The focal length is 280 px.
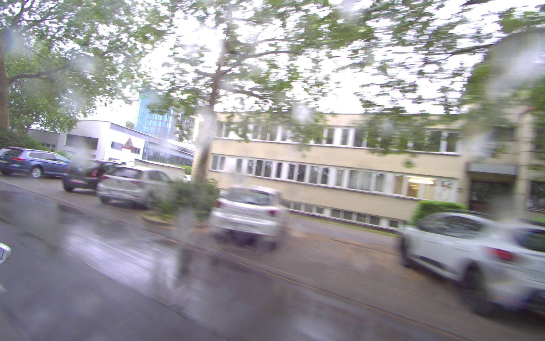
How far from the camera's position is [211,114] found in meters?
10.0

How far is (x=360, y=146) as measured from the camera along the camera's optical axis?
22093 millimetres

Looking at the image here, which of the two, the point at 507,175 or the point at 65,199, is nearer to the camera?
the point at 65,199

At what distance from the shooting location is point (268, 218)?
6.57 m

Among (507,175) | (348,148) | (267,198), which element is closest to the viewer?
(267,198)

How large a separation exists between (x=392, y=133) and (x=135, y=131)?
68114mm

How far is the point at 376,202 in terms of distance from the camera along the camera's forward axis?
18165mm

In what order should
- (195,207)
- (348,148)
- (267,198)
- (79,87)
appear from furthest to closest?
(79,87), (348,148), (195,207), (267,198)

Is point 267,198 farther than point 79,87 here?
No

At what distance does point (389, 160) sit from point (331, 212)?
16.6 feet

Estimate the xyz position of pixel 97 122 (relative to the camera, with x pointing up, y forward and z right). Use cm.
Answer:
(1116, 5807, -3655)

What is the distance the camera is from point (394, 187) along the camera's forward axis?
784 inches

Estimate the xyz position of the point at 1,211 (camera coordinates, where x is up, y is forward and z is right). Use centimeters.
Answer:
(-75, 660, -642)

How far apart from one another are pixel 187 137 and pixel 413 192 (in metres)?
18.4

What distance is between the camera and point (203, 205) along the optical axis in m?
9.13

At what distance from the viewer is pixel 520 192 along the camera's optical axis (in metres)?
14.3

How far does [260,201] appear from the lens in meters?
6.67

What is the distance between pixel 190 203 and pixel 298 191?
1239 cm

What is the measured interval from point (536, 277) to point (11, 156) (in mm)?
19409

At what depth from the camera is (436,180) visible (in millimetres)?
16835

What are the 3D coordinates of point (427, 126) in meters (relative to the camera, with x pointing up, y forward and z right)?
(1.58, 8.98, 4.92)

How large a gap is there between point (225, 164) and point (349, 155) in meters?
10.6

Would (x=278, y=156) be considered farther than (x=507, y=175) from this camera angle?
Yes
